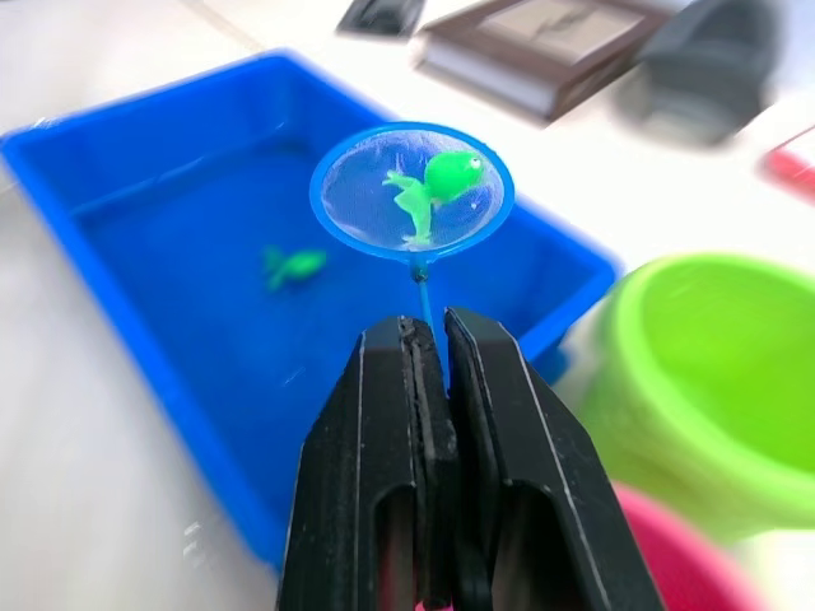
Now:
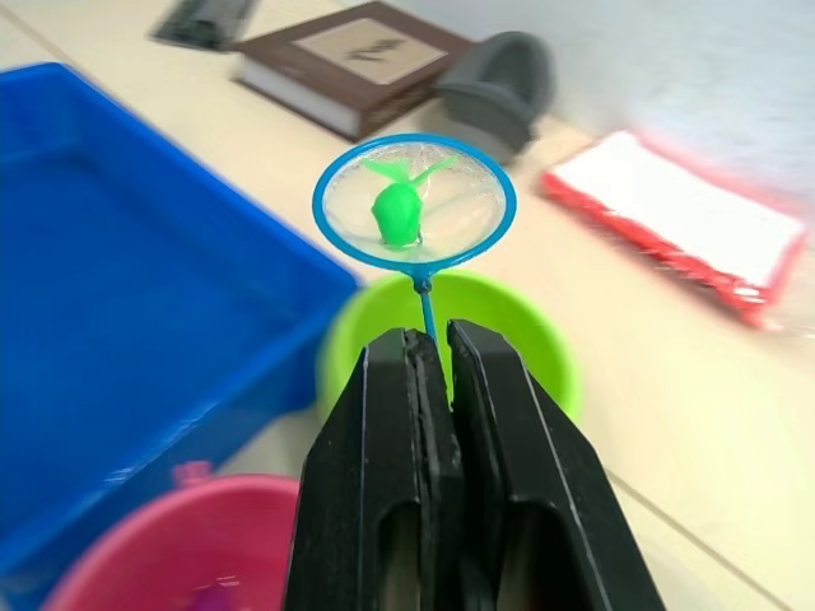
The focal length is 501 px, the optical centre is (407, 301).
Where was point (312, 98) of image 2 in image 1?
[504, 77]
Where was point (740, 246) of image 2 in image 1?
out of view
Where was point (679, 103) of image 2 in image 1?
out of view
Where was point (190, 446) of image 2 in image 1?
hidden
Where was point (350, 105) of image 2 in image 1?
[545, 82]
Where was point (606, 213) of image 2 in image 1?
out of view
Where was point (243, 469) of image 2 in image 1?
hidden
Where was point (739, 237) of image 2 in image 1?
out of view
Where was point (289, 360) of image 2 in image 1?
[540, 344]
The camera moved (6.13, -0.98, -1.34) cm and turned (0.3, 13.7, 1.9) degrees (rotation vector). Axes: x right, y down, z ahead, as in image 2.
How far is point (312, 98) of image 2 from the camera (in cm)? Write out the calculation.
Match in image 1: (504, 77)
Lens distortion: small
Corrected for the turn = (504, 77) rotated by (-0.3, -13.7, -1.9) degrees = (376, 82)
Shift in x = 376 - 312 = 64 px
Pixels from centre = 376 - 407 = -31 px
Depth = (focal length · move right - pixels from centre · move ahead) / shift = (501 · 6.13 - (-31) · (-1.34)) / 64 = (3071.13 - 41.54) / 64 = 3029.59 / 64 = 47.3 cm
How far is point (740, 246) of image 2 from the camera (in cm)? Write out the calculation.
Match in image 1: out of view, so can't triangulate
Depth ≈ 44.1 cm
